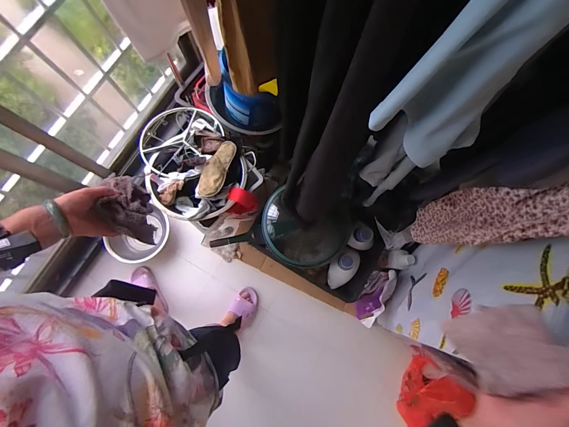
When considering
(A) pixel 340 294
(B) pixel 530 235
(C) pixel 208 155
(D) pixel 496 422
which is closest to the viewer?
(D) pixel 496 422

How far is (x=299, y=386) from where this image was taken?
4.147 feet

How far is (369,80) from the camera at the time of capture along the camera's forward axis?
0.986 ft

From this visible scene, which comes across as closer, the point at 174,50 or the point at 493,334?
the point at 493,334

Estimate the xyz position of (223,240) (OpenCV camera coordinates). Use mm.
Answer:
(-231, 102, 1094)

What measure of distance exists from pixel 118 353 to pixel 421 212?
83.5 cm

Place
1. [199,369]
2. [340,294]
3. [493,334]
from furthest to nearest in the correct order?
[340,294] > [199,369] > [493,334]

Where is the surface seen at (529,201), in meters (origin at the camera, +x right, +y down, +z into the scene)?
(0.410, -0.020, 0.488)

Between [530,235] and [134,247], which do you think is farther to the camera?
[134,247]

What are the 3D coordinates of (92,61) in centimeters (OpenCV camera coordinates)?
(-76.6, -60.6, 116.1)

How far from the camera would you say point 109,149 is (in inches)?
55.94

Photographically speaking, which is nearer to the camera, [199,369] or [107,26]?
[199,369]

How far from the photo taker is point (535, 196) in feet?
1.559

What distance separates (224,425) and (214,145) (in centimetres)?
115.9

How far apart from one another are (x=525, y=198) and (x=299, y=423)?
1191mm

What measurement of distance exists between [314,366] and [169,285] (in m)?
0.738

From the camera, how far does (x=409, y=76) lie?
0.832ft

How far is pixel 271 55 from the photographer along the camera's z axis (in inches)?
26.18

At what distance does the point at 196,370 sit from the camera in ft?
1.480

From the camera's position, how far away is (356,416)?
3.896ft

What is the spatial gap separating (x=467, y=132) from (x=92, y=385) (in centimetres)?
40.9

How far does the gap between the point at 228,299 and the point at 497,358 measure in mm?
1073

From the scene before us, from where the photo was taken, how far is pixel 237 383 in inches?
50.45
